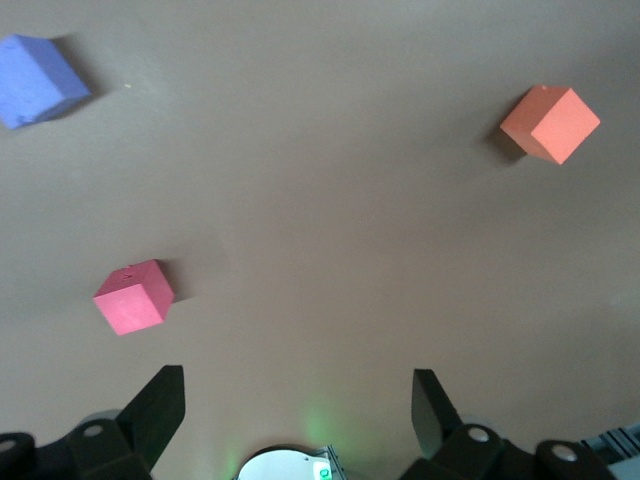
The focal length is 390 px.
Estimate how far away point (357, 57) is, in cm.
42.3
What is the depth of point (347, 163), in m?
0.472
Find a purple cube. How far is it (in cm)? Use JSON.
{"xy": [37, 80], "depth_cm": 34.5}
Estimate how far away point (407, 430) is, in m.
0.696
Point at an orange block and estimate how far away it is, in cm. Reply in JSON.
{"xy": [551, 123], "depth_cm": 41.5}
